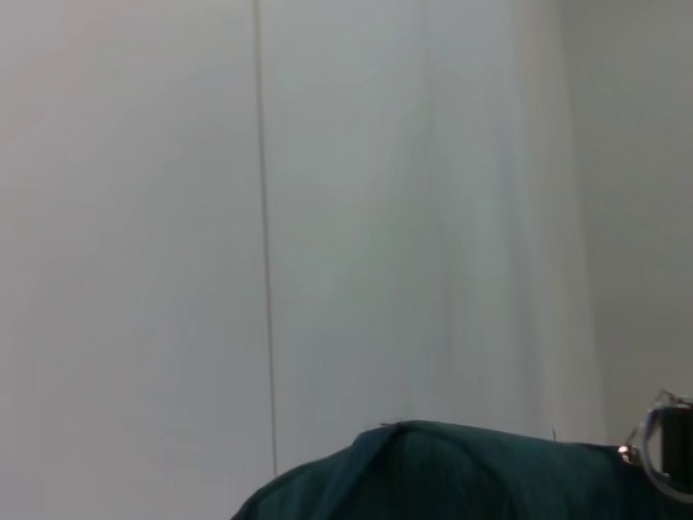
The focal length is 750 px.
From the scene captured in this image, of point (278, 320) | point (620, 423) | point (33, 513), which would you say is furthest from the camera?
point (620, 423)

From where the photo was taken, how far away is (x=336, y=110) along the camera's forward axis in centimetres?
75.0

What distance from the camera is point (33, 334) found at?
43.4 centimetres

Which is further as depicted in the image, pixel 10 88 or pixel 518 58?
pixel 518 58

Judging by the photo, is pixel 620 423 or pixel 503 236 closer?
pixel 503 236

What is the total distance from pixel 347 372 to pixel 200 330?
0.200 metres

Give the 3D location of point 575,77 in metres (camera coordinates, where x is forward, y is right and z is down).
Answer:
(1.582, 0.478, -0.383)

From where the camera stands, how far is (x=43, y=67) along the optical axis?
46.4cm

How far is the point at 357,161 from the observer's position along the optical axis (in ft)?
2.536

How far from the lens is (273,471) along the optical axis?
1.959 ft

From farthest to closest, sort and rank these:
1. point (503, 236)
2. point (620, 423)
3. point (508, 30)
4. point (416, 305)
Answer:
point (620, 423)
point (508, 30)
point (503, 236)
point (416, 305)

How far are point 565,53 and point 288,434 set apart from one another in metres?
1.241

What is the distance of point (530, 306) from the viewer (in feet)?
3.875

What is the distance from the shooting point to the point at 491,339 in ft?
3.360

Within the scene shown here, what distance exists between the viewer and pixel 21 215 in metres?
0.437

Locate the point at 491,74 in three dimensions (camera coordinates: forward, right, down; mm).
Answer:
(1157, 222, -285)

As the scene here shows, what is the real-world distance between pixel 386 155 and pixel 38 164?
44.3 cm

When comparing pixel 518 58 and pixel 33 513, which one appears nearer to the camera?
pixel 33 513

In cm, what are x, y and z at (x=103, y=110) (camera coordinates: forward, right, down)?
(49.9, -16.0, -9.8)

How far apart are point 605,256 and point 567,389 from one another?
1.149 feet

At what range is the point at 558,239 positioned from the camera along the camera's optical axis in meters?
1.372

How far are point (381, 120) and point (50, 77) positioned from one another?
0.426m

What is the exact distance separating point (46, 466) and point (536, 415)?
852 millimetres
